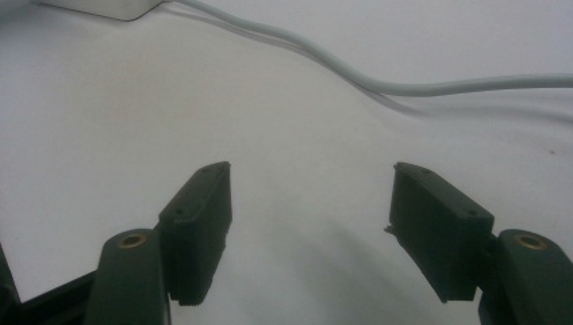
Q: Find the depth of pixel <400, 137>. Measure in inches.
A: about 7.5 inches
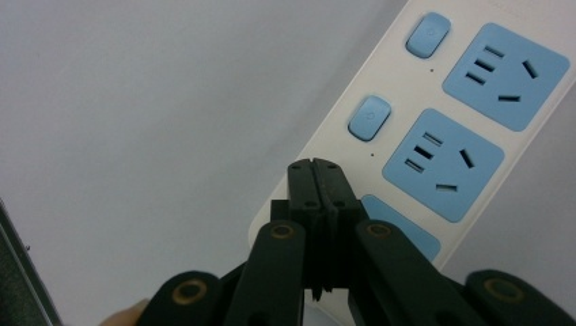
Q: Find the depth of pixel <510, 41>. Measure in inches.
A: about 4.6 inches
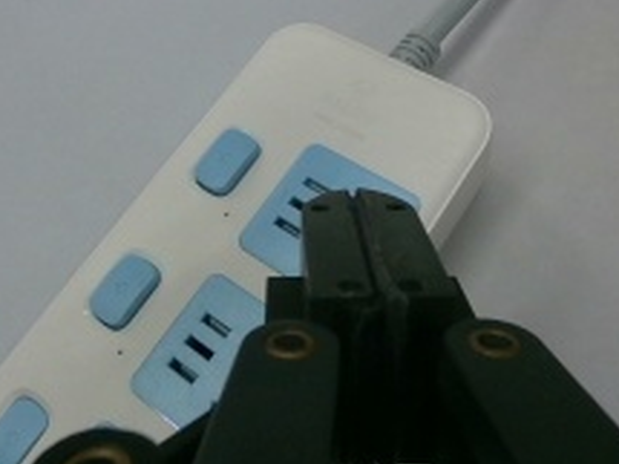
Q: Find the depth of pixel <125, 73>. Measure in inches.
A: about 8.9 inches
